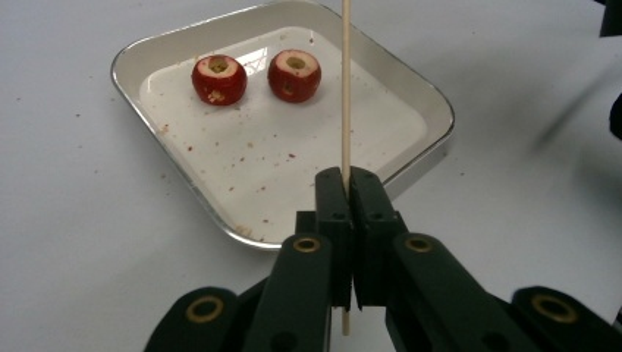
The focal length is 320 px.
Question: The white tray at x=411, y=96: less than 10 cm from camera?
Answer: No.

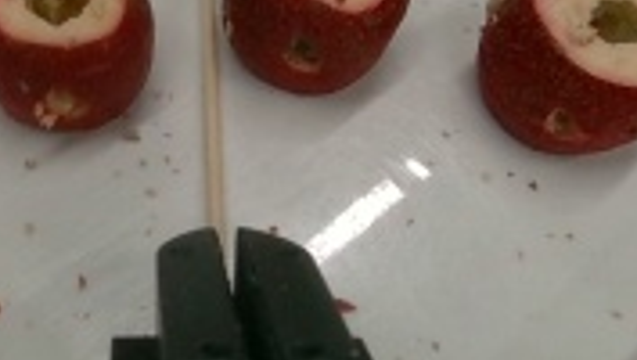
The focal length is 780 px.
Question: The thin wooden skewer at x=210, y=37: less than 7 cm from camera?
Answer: No.

